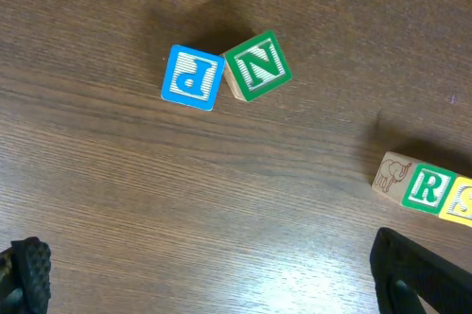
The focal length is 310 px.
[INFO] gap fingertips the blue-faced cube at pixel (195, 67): 10.5 cm.
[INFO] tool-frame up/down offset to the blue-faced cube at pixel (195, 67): 3.6 cm up.
